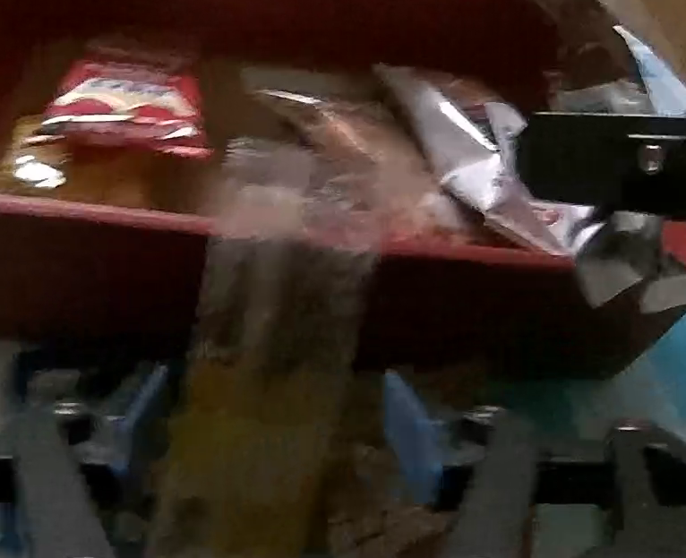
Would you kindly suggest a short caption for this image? Gripper near a box of wrappers
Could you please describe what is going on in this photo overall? A dark red open box holds several wrappers and packets, including a red one on the left and a shiny silver-white one toward the right. A clear, crinkly piece of plastic hangs over the box's front edge. Grey and black gripper parts with blue pads are visible along the bottom, and the picture is somewhat blurry.
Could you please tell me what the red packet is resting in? It is resting inside an open, dark red box.
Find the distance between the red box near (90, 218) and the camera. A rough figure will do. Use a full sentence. The depth at the red box near (90, 218) is 0.15 meters.
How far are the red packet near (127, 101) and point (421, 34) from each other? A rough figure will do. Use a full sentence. distance from the red packet near (127, 101) to point (421, 34) is roughly 0.15 meters
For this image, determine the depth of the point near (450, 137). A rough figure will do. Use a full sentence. In this image, the depth of the point near (450, 137) is roughly 0.26 meters.
